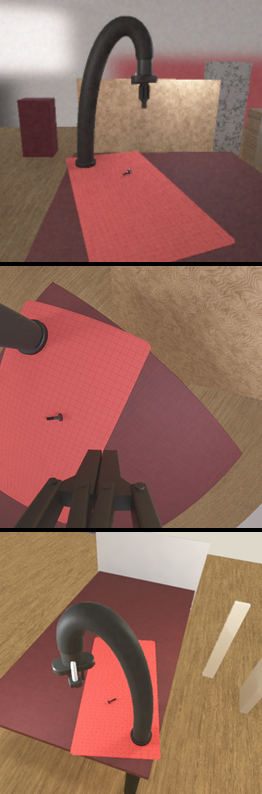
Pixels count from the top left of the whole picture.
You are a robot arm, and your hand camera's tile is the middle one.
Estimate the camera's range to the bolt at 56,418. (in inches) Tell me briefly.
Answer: The estimated depth of the bolt at 56,418 from the camera is 12.8 in.
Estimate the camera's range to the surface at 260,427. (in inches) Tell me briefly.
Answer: The estimated depth of the surface at 260,427 from the camera is 61.4 in.
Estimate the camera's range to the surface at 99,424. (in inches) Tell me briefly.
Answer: The estimated depth of the surface at 99,424 from the camera is 13.9 in.
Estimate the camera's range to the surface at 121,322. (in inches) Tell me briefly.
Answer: The estimated depth of the surface at 121,322 from the camera is 42.6 in.
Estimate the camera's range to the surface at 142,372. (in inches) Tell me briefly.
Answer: The estimated depth of the surface at 142,372 from the camera is 13.5 in.
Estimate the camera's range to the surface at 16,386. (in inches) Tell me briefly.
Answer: The estimated depth of the surface at 16,386 from the camera is 12.4 in.
